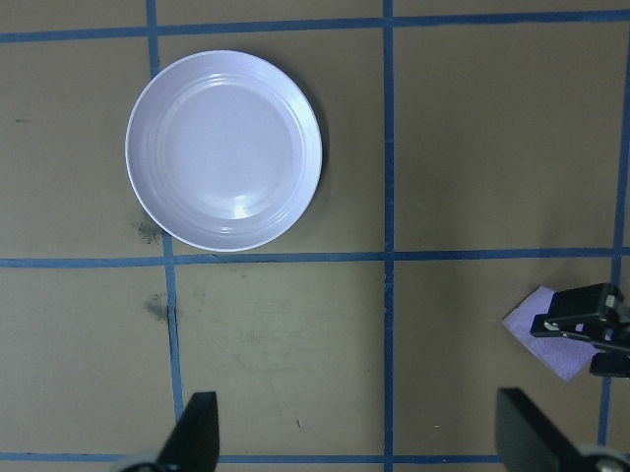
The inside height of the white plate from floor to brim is 0.02 m.
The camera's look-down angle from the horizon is 81 degrees.
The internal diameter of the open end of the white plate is 0.19 m.
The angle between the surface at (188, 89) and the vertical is 64 degrees.
